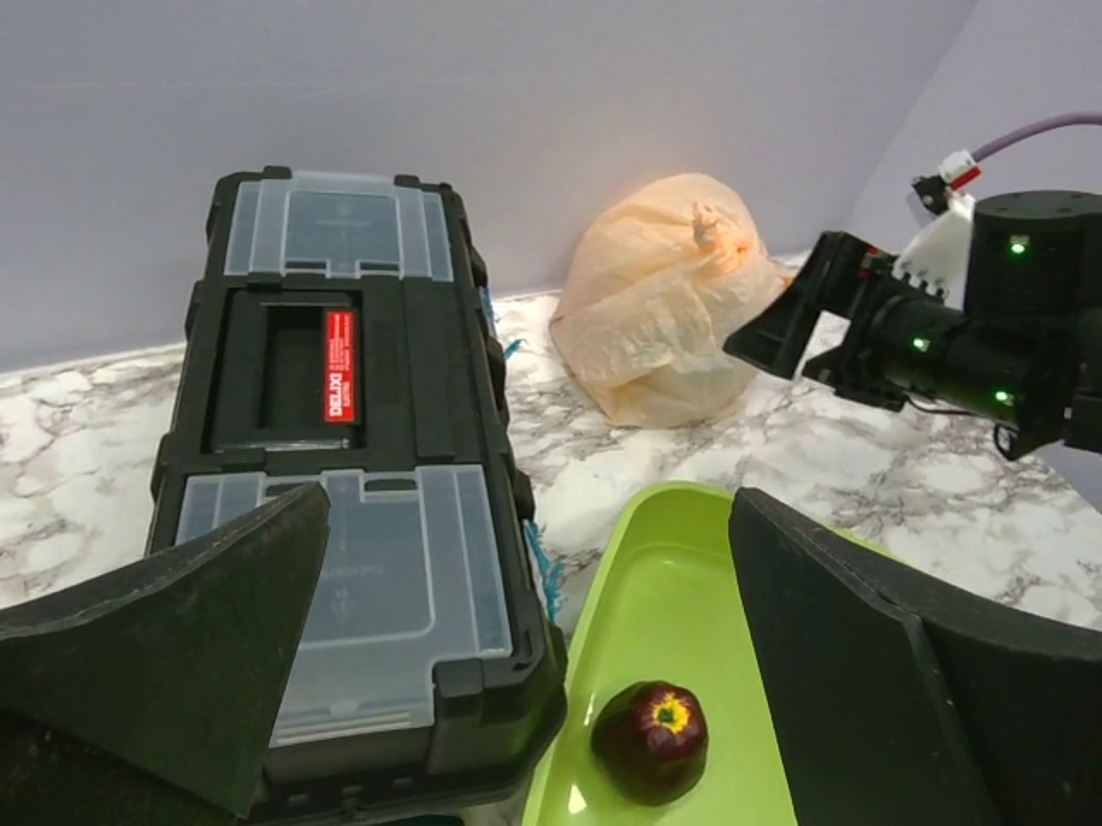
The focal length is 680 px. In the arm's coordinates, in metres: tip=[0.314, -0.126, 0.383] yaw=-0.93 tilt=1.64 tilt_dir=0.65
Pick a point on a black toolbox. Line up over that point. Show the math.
Black toolbox: at (346, 448)
Going straight down, the gripper lands at: (447, 809)
Offset right in the image ≈ -0.073 m
Offset up in the image ≈ 0.139 m
Image right, in the arm's axes = (cos(yaw), sin(yaw)) = (cos(-0.93), sin(-0.93)) = (0.598, -0.802)
Image up, in the arm's axes = (-sin(yaw), cos(yaw)) = (0.802, 0.598)
Move = offset right × image right + offset up × image up = -0.073 × (0.598, -0.802) + 0.139 × (0.802, 0.598) = (0.068, 0.142) m
New position = tip + move = (0.314, -0.126) + (0.068, 0.142) = (0.382, 0.016) m
Length of the move = √(0.068² + 0.142²) = 0.157 m
Lined up to begin with (within 0.02 m)? 0.157 ≥ 0.02, so no
